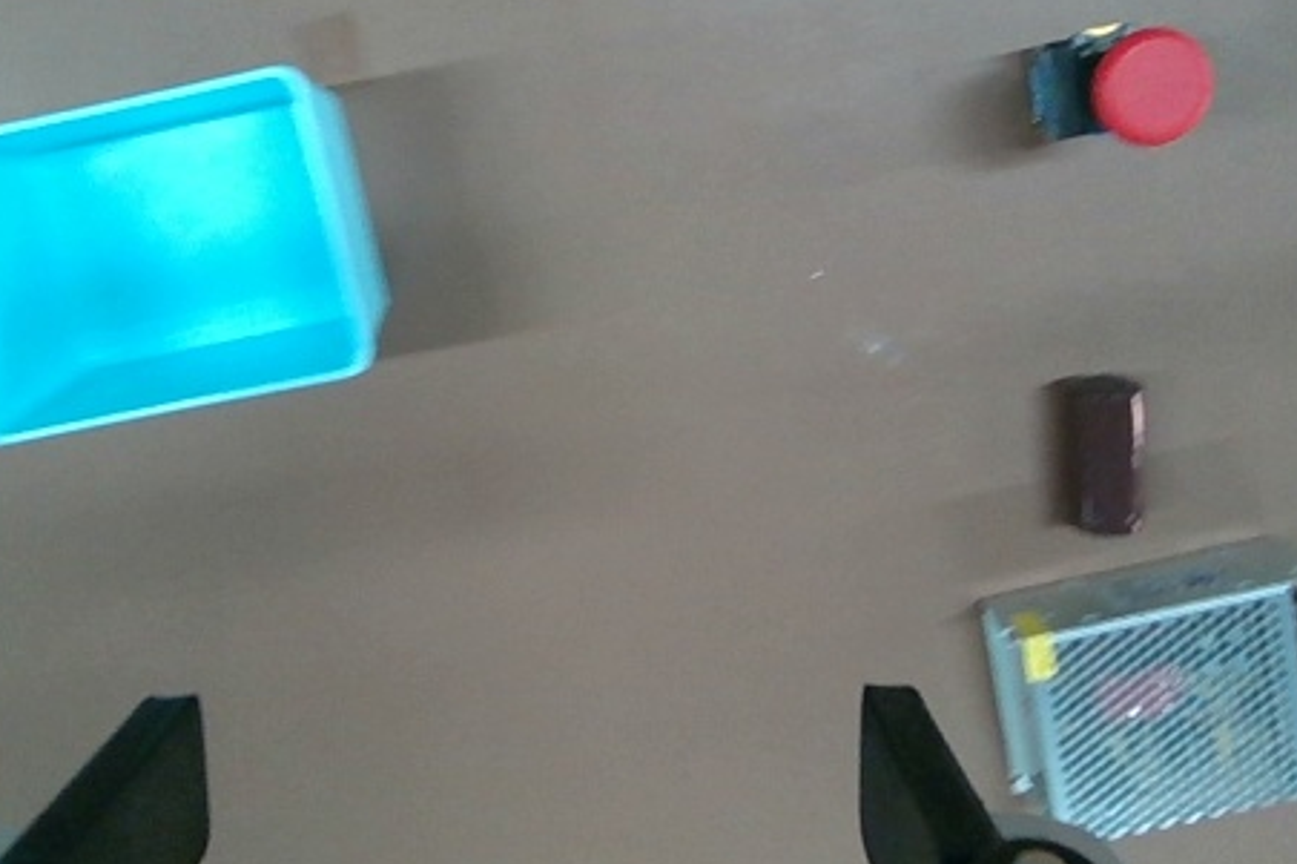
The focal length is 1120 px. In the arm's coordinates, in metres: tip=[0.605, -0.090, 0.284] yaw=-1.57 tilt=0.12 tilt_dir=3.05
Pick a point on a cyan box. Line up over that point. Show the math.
Cyan box: at (142, 259)
Where the gripper would land: (590, 299)
Gap right in the image ≈ -0.181 m
Gap up in the image ≈ 0.021 m
Image right, in the arm's axes = (cos(yaw), sin(yaw)) = (cos(-1.57), sin(-1.57)) = (0.001, -1.000)
Image up, in the arm's axes = (-sin(yaw), cos(yaw)) = (1.000, 0.001)
Move = gap right * image right + gap up * image up = -0.181 * (0.001, -1.000) + 0.021 * (1.000, 0.001) = (0.021, 0.181) m
New position = tip + move = (0.605, -0.090) + (0.021, 0.181) = (0.626, 0.091) m
Distance to move = sqrt(0.021^2 + 0.181^2) = 0.182 m
Already lined up (within 0.02 m)? 0.182 >= 0.02, so no
